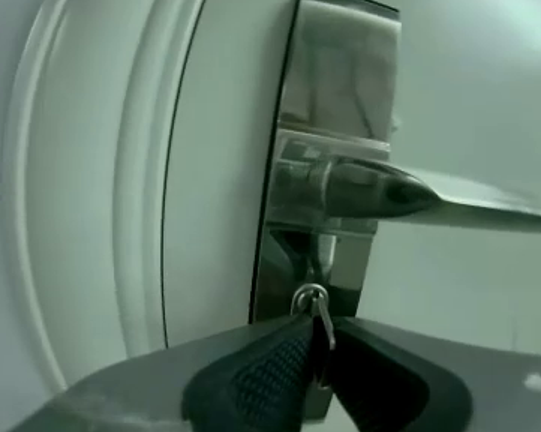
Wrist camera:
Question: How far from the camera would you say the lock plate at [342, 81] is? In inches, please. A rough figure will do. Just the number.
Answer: 4

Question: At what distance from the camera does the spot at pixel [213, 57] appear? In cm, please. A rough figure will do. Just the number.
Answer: 11

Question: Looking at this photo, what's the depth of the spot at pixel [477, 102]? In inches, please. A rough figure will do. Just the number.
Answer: 5

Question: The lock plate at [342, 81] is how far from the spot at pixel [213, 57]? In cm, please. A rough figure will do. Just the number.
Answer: 7

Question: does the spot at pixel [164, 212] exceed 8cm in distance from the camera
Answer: yes

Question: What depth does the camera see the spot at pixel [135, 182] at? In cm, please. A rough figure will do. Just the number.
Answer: 12

